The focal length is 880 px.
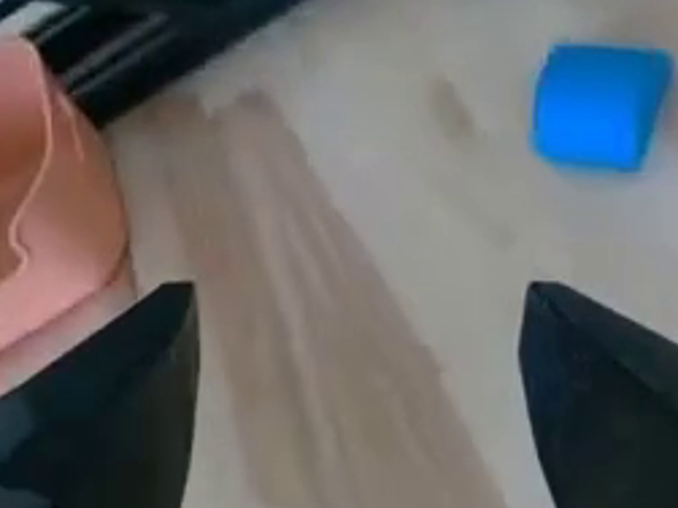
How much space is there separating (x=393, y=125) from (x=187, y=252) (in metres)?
0.088

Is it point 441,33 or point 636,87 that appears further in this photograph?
point 441,33

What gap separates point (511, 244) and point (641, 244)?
0.036 meters

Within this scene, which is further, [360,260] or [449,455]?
[360,260]

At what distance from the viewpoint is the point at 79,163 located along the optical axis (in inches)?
12.58

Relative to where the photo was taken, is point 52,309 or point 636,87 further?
point 52,309

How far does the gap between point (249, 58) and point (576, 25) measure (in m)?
0.137

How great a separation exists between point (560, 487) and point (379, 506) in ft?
0.486

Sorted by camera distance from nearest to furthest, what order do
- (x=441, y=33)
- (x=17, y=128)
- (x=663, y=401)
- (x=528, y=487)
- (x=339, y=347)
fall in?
1. (x=663, y=401)
2. (x=528, y=487)
3. (x=339, y=347)
4. (x=441, y=33)
5. (x=17, y=128)

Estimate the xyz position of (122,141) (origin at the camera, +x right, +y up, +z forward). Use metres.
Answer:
(-0.095, 0.049, 0.374)

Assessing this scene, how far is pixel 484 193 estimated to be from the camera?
277 mm

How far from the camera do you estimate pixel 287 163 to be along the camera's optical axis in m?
0.322

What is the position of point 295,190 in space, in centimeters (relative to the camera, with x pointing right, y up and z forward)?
(-1.6, 2.3, 31.3)

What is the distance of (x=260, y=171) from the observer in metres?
0.327

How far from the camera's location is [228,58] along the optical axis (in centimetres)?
37.1

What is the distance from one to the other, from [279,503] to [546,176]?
124 millimetres

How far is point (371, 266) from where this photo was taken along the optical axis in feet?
0.924

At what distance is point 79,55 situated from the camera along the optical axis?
372 millimetres

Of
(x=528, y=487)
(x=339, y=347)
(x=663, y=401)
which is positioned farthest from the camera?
(x=339, y=347)

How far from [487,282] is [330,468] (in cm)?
6.9

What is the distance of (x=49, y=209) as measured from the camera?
0.297 meters

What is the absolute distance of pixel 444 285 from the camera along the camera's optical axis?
10.50 inches

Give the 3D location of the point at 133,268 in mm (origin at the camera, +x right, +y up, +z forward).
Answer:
(-79, -5, 331)
